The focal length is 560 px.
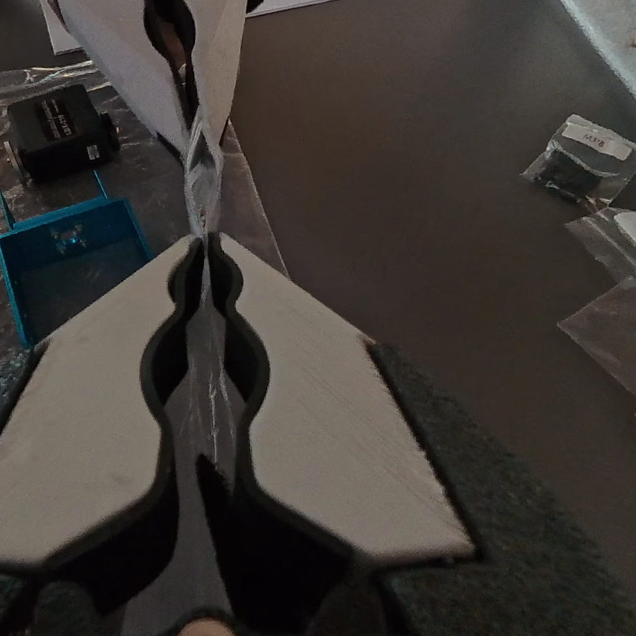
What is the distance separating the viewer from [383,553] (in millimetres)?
68

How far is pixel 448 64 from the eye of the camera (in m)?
0.33

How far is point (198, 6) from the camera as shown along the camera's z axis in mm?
159

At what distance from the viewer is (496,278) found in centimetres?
25.7

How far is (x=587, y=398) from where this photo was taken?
234 millimetres

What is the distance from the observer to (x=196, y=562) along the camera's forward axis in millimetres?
180

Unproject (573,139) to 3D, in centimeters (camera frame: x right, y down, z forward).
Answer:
(12.0, -8.9, 30.3)

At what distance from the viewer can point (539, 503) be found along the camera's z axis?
7.7cm

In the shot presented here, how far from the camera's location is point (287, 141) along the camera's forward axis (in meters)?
0.28

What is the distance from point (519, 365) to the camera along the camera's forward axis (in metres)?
0.24
